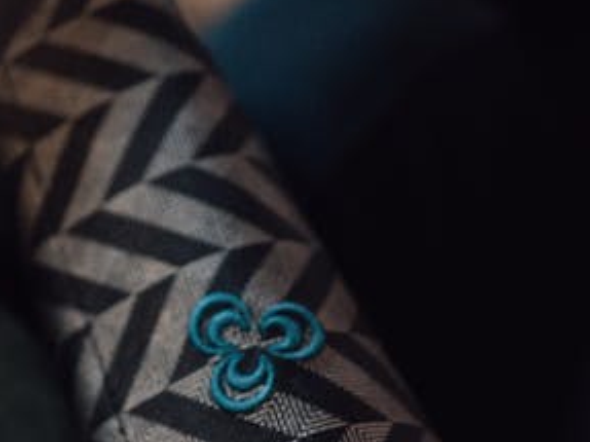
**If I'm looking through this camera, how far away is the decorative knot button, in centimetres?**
46.6

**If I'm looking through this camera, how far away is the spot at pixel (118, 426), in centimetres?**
47.1

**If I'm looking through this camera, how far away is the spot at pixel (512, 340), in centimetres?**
61.8

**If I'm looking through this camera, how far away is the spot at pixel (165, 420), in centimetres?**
46.5

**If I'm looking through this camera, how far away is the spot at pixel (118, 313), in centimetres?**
47.7

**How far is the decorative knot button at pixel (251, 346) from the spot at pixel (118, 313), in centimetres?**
3.2

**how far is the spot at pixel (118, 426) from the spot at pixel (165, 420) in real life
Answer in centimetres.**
1.2

